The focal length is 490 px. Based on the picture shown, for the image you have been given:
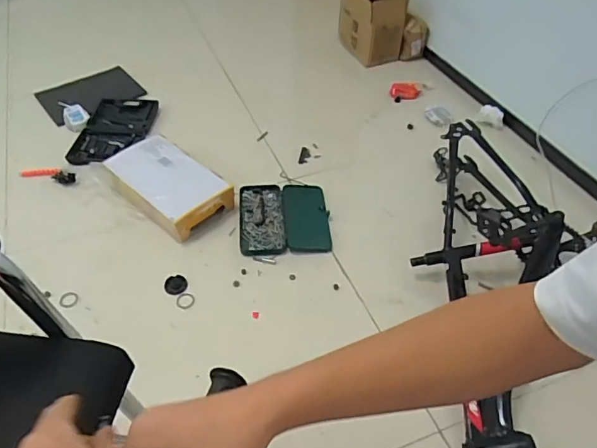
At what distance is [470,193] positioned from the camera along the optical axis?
4.691ft

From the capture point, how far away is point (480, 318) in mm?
364

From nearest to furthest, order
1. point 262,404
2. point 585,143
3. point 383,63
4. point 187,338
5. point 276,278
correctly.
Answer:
point 262,404 → point 187,338 → point 276,278 → point 585,143 → point 383,63

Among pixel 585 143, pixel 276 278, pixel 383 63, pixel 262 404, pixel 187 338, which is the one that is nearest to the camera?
pixel 262 404

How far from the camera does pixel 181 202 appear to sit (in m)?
1.284

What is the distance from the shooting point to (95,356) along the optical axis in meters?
0.575

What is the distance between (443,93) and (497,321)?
1.530 metres

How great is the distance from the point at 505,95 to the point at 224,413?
1487mm

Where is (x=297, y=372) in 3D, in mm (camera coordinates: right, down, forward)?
(-1, 107, 352)

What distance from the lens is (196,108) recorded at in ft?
5.397

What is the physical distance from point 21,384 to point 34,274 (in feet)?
2.315

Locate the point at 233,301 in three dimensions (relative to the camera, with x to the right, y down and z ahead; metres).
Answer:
(-0.155, 0.184, 1.157)

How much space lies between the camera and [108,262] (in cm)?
123.0

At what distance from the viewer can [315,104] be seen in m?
1.693

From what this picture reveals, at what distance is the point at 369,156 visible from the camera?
156.5cm

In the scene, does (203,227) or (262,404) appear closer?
(262,404)

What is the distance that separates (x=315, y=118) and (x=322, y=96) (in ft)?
0.490

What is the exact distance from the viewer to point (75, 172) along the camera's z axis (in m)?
1.399

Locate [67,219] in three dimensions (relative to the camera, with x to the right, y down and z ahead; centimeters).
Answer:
(-66.0, -1.3, 137.4)

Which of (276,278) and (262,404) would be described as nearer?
(262,404)

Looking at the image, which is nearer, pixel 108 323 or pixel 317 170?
pixel 108 323

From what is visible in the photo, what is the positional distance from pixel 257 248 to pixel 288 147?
404 millimetres

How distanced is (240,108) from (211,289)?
667mm
